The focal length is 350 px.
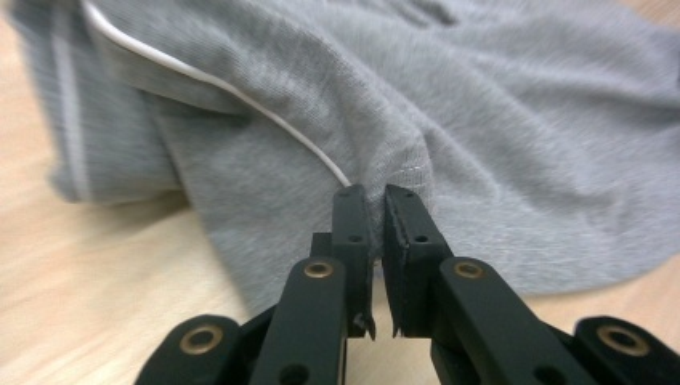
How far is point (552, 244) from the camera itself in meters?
0.16

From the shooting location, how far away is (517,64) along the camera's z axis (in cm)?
18.8

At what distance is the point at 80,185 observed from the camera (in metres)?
0.11

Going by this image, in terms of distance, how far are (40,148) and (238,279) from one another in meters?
0.11

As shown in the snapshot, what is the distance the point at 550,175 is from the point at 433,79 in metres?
0.07

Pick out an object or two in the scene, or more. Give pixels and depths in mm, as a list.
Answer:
- white drawstring [190, 71]: 101 mm
- shorts [483, 121]: 166 mm

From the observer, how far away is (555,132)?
17.6 centimetres

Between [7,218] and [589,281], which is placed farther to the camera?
[589,281]

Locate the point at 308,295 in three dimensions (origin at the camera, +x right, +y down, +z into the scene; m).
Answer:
(-0.006, 0.019, 0.063)

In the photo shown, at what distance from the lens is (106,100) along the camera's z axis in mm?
99

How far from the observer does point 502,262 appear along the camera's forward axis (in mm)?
146

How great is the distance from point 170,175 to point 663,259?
235mm

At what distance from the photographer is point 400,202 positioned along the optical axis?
0.09 m

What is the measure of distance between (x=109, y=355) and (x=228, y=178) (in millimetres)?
72

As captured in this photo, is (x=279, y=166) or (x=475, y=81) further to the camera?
(x=475, y=81)

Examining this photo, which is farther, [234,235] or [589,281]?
[589,281]

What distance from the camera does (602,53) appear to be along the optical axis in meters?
0.20

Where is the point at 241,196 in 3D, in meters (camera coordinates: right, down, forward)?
(-0.035, 0.001, 0.121)
